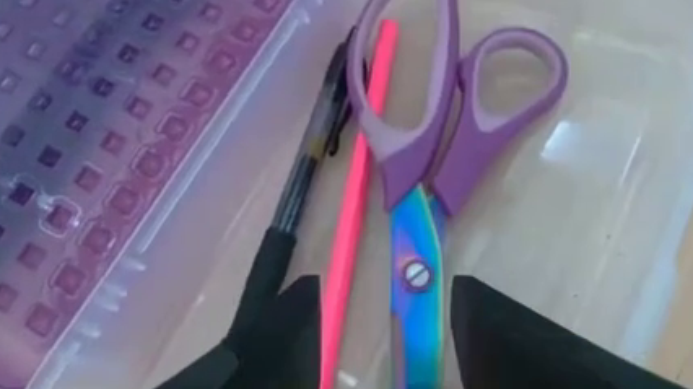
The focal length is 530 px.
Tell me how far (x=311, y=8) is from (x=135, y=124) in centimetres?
8.1

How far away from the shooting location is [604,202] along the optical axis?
16.6 centimetres

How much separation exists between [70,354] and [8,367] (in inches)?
0.99

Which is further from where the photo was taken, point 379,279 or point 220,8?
point 220,8

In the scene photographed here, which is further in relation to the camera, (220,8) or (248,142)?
(220,8)

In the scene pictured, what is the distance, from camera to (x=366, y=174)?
0.18 meters

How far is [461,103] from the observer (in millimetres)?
185

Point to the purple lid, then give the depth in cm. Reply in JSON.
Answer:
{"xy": [44, 124], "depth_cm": 20.2}

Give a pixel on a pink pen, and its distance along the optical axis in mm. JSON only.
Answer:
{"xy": [353, 238], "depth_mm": 169}

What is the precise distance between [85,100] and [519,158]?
16.5 cm

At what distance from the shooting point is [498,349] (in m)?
0.08

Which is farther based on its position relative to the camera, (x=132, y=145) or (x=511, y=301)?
(x=132, y=145)

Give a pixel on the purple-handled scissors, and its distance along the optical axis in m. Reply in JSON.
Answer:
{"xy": [427, 157], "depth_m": 0.170}

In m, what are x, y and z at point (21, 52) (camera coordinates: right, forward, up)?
(-0.130, 0.209, 0.057)

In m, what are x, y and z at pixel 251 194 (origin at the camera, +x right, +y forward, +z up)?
(-0.033, 0.183, 0.000)

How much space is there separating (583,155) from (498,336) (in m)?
0.11

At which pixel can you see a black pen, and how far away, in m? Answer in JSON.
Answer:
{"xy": [303, 171], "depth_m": 0.183}

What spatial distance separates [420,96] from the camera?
194mm

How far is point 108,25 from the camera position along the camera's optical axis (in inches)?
8.47

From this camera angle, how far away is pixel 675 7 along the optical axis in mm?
165

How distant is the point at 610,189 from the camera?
16.7 centimetres
